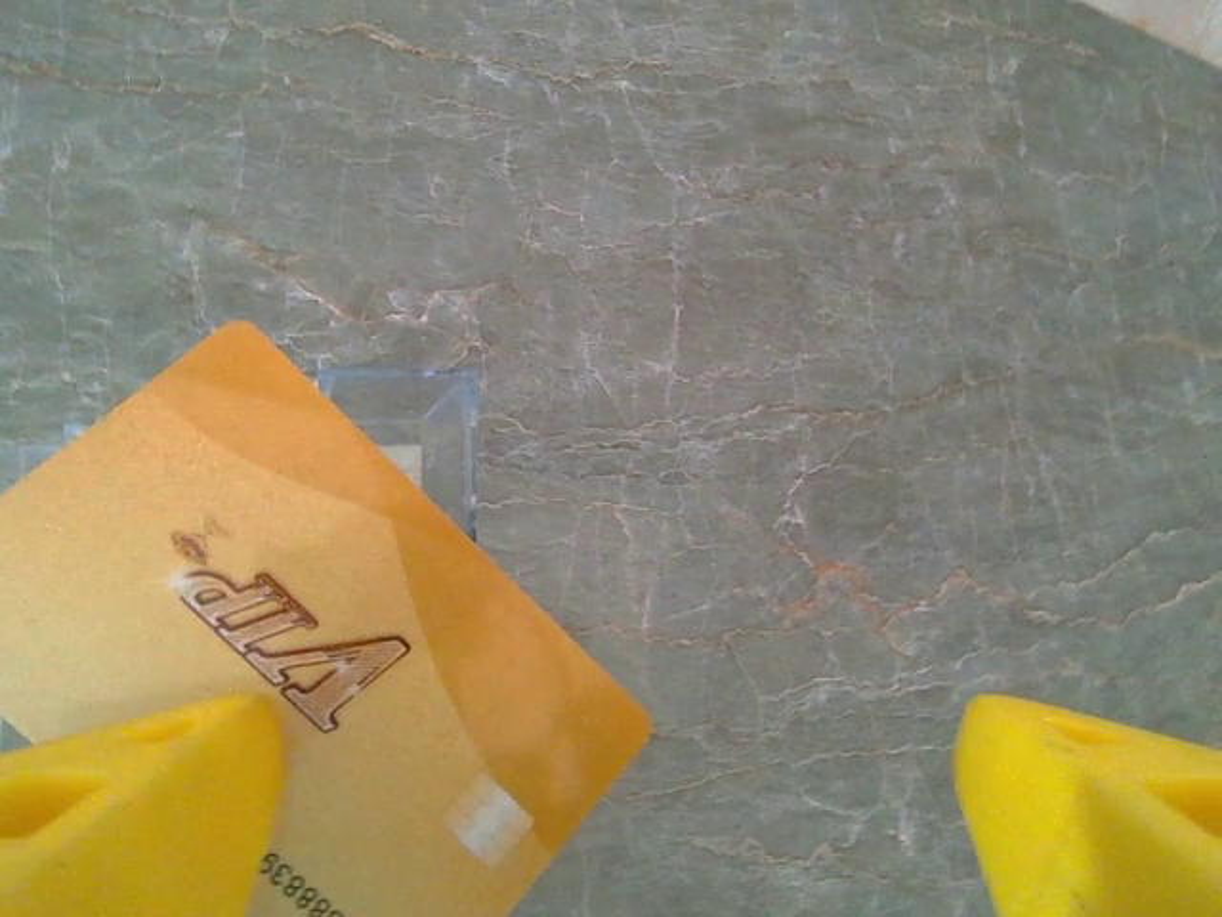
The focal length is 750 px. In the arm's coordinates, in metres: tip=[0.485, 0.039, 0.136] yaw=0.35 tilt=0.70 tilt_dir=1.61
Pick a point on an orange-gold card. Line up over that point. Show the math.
Orange-gold card: pixel (222, 543)
Where the gripper would land: (512, 666)
Error right in the image ≈ -0.051 m
Error up in the image ≈ 0.024 m
Image right, in the arm's axes = (cos(yaw), sin(yaw)) = (cos(0.35), sin(0.35)) = (0.939, 0.343)
Image up, in the arm's axes = (-sin(yaw), cos(yaw)) = (-0.343, 0.939)
Move = error right × image right + error up × image up = -0.051 × (0.939, 0.343) + 0.024 × (-0.343, 0.939) = (-0.056, 0.005) m
New position = tip + move = (0.485, 0.039) + (-0.056, 0.005) = (0.429, 0.044) m
Length of the move = √((-0.056)² + 0.005²) = 0.056 m
Lined up already (within 0.02 m)? 0.056 ≥ 0.02, so no
